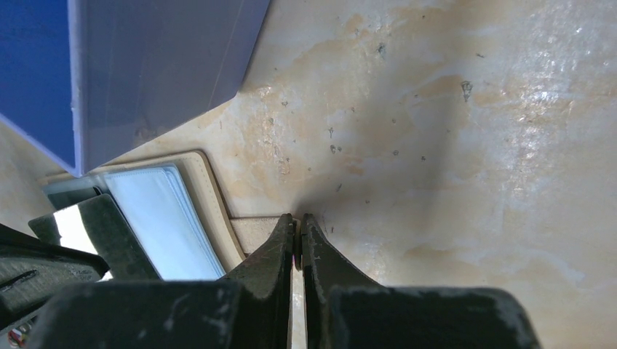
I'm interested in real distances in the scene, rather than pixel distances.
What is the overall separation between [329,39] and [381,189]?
6.1cm

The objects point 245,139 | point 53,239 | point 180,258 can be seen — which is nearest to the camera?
point 245,139

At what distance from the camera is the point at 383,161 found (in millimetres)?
123

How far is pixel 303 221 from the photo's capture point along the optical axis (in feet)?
0.45

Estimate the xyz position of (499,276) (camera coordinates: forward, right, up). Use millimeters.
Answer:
(126, 77, -40)

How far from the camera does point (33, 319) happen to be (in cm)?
20.3

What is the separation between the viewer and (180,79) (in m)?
0.09

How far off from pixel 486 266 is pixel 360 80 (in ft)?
0.29

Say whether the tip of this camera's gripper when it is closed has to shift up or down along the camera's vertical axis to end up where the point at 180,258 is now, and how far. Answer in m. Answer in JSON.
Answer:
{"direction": "down", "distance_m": 0.030}

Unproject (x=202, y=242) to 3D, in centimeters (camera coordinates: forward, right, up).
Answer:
(17.7, -6.0, -3.7)

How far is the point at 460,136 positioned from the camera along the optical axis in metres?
0.11

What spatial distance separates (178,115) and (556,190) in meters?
0.13

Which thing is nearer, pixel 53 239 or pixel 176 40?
pixel 176 40

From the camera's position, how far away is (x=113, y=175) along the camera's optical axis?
0.605 ft

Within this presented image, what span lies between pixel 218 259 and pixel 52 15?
0.13 metres

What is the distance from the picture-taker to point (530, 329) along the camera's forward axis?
0.03m

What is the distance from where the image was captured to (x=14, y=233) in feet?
0.67

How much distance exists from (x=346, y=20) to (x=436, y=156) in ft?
0.19

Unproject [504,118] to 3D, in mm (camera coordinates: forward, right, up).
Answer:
(100, 63, 19)

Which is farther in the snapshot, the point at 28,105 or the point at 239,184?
the point at 239,184

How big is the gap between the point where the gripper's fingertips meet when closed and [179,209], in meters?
0.07

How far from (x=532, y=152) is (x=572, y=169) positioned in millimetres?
13

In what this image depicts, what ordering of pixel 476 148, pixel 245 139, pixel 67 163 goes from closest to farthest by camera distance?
pixel 67 163, pixel 476 148, pixel 245 139

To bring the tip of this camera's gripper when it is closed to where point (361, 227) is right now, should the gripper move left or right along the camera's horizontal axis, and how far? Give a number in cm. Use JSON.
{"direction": "right", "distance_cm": 2.8}

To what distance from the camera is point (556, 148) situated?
9.8cm

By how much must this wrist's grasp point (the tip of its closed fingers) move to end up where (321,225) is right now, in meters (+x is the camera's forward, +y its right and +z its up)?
(0.001, 0.010, -0.003)

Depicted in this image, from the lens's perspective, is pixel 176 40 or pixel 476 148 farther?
pixel 476 148
